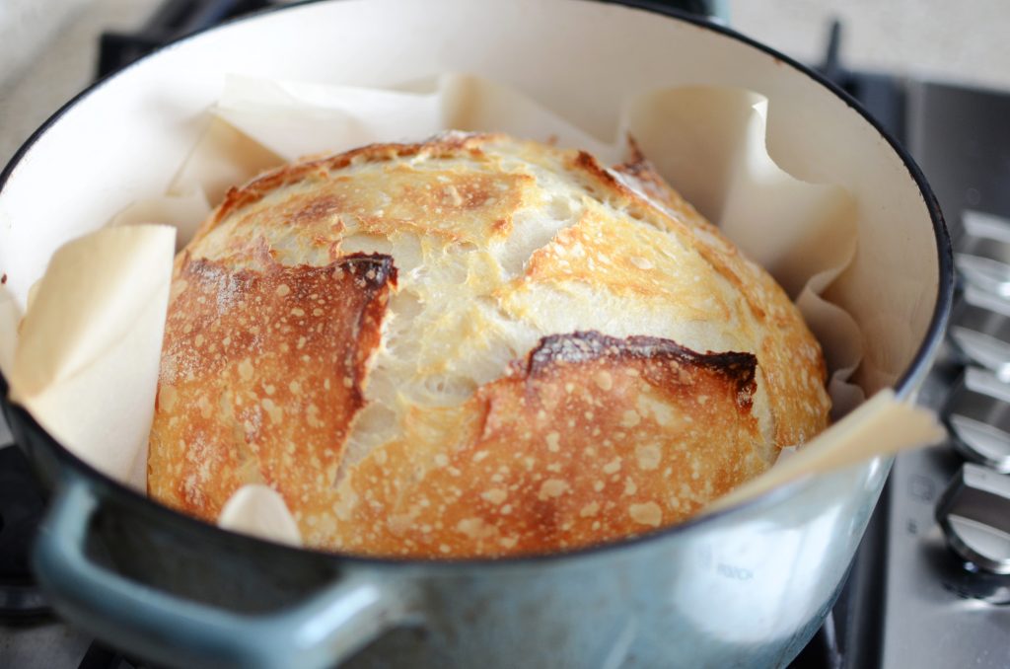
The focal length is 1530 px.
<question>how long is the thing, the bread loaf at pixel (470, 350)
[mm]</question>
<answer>200 mm.</answer>
